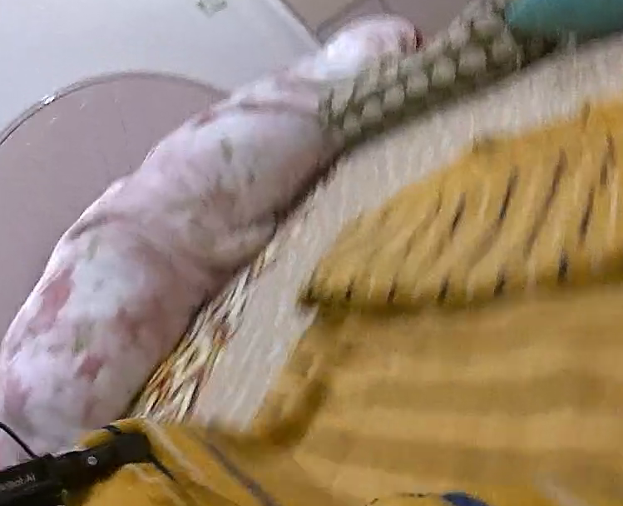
Please report the distance between the lens and pixel [250, 121].
Approximately 35.2 inches.
what is distance of pixel [46, 217] to the camera
Approximately 58.1 inches.
closer to camera: pixel [147, 94] or pixel [565, 235]?
Pixel [565, 235].
Determine whether pixel [515, 327] is positioned at a distance of less than 6 inches from the camera.
Nope.
What distance is pixel [454, 131] from the camera at?
Approximately 25.8 inches.
How far is pixel [46, 217] to pixel [515, 327]?
Approximately 60.8 inches.
